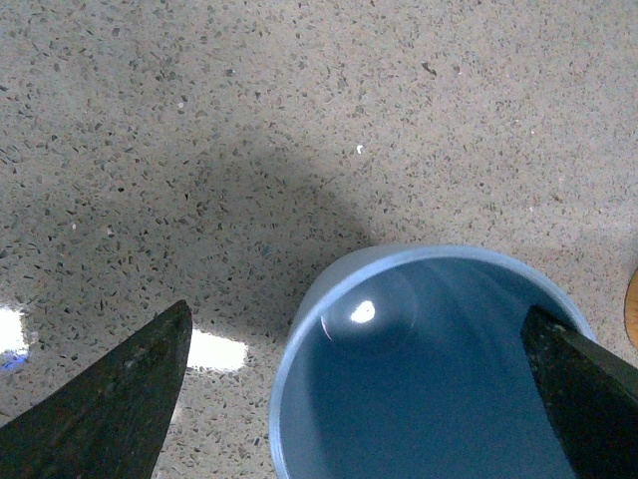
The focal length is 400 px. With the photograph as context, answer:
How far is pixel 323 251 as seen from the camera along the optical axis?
184mm

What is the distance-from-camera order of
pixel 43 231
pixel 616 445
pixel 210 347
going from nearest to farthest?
pixel 616 445 < pixel 43 231 < pixel 210 347

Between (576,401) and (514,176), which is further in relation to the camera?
(514,176)

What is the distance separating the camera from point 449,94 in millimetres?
210

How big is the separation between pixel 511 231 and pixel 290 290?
0.455 feet

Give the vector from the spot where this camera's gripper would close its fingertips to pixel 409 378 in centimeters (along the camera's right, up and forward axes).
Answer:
(2.7, -3.7, 6.2)

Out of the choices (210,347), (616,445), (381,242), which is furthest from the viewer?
(381,242)

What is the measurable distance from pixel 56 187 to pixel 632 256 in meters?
0.344

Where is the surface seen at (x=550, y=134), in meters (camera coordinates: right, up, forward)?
(0.142, 0.068, 0.241)

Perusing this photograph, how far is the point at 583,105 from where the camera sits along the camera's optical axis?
252 millimetres

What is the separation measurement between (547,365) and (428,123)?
146 mm

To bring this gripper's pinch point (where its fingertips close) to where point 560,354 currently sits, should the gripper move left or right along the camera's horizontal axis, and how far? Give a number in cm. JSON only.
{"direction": "right", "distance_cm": 4.3}

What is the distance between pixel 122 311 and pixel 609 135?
308 mm

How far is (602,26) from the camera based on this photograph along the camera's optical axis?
25.8 cm

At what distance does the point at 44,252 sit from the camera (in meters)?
0.140

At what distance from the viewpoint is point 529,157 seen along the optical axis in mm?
235

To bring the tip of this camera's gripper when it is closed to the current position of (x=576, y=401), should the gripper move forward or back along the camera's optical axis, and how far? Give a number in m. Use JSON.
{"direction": "back", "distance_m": 0.019}

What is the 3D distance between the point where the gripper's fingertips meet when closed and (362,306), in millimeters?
80

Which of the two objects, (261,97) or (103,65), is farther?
(261,97)

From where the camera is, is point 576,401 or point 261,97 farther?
point 261,97

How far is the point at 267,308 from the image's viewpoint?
0.175 metres

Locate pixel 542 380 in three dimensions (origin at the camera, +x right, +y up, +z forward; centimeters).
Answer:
(5.3, -3.2, 9.3)

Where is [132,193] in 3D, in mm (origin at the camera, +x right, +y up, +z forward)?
(-71, 20, 150)

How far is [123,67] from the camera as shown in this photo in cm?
14.7

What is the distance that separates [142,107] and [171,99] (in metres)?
0.012

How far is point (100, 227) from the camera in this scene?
147 millimetres

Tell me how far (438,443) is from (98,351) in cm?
12.5
